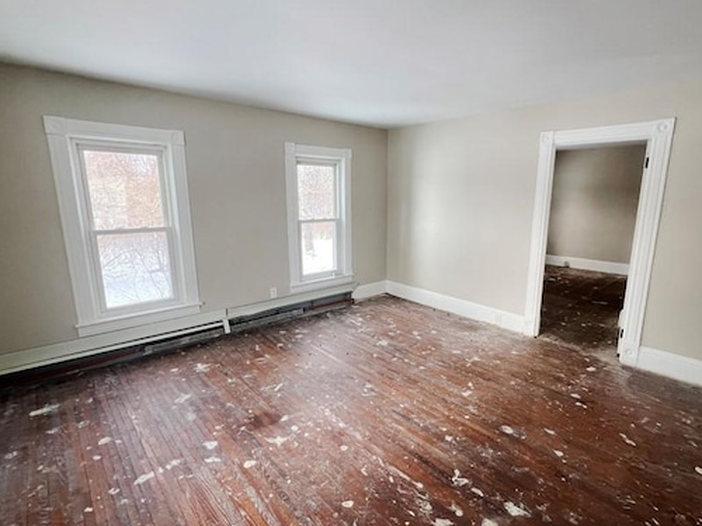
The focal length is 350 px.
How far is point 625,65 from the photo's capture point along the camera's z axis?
2.21m

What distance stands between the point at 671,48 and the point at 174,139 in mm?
3777

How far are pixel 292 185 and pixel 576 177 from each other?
5728mm

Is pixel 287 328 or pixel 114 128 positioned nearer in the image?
pixel 114 128

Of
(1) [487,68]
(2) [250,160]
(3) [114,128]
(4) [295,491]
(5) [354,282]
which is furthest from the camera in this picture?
(5) [354,282]

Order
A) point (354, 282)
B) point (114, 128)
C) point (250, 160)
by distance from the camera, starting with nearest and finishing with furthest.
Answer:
point (114, 128), point (250, 160), point (354, 282)

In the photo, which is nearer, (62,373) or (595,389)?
(595,389)

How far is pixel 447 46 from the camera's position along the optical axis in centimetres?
207

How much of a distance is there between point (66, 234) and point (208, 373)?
1564 mm

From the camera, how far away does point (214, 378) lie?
3.00 m

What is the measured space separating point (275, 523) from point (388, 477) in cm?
59

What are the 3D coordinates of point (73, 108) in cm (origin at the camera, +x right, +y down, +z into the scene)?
(-212, -119, 292)

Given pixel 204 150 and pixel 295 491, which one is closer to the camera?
pixel 295 491

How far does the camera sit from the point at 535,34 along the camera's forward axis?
1.84 metres

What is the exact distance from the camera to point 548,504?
163 cm

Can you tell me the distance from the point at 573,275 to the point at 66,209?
7.06 m

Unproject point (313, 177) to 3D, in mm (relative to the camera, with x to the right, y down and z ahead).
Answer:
(-434, -1065, 4433)

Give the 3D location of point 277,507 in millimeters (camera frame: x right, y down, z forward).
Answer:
(-347, 1189, 1726)

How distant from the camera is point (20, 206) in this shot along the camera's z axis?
111 inches

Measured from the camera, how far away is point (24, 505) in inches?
72.0

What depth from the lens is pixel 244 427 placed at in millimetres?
2353

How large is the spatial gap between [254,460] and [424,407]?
1.16 m

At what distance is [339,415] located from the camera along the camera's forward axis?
2.42m
